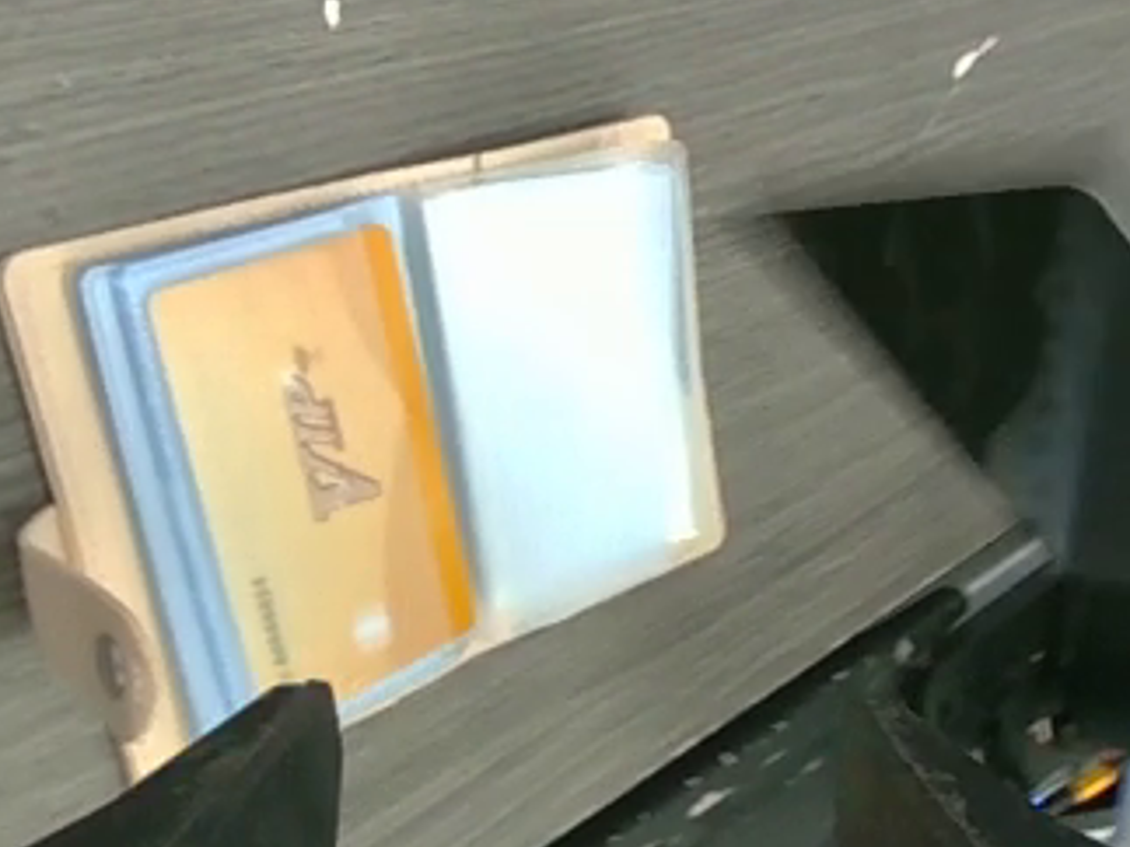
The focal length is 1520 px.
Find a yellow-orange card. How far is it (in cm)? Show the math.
Pixel: (285, 337)
Endpoints: (264, 257), (384, 682)
Size in the image = √((384 − 264)² + (682 − 257)²) = 442 px
Real size ≈ 8.5 cm
Depth = focal length × real size / size in the image = 1520 × 8.5 / 442 = 29.2 cm
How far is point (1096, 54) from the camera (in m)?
0.506
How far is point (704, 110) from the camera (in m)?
0.366
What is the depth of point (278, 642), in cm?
28.2
